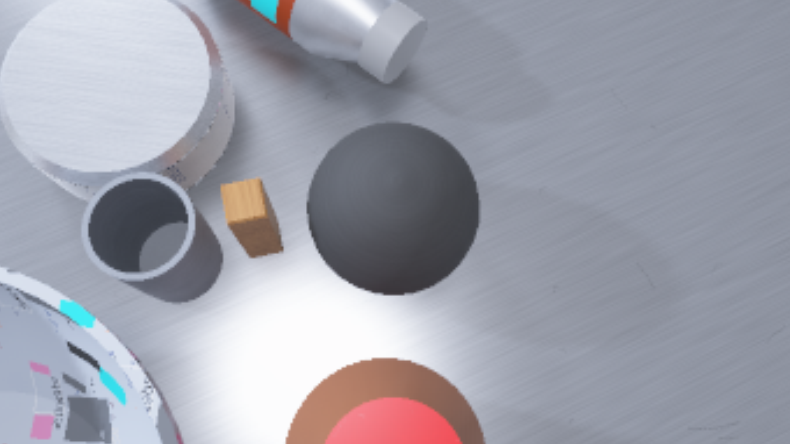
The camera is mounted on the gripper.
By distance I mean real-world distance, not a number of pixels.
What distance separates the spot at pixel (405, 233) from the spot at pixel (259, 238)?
~6.1cm
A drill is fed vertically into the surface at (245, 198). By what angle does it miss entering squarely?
~0 deg
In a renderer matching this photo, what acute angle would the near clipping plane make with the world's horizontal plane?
~16 deg
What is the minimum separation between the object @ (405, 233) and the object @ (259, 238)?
~1.3cm
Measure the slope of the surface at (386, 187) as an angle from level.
~8 deg
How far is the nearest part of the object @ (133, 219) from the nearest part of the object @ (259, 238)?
~1.0cm
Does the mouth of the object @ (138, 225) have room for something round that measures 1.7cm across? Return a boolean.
True
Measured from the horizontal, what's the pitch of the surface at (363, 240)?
~43 deg
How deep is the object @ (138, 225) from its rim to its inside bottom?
~5.0cm
